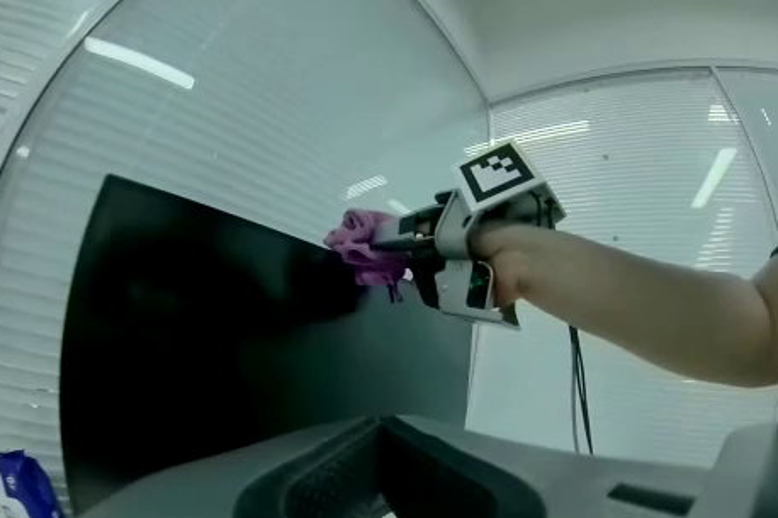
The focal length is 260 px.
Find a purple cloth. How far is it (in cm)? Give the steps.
Location: (376, 267)
Edges: (332, 232), (407, 264)
Apparent size = sqrt((407 - 332)^2 + (264 - 232)^2) = 82 px
Physical size: about 10.0 cm
Depth = focal length * physical size / apparent size = 260 * 10.0 / 82 = 31.7 cm
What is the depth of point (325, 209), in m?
0.462
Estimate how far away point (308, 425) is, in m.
0.248
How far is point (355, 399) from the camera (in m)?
0.297
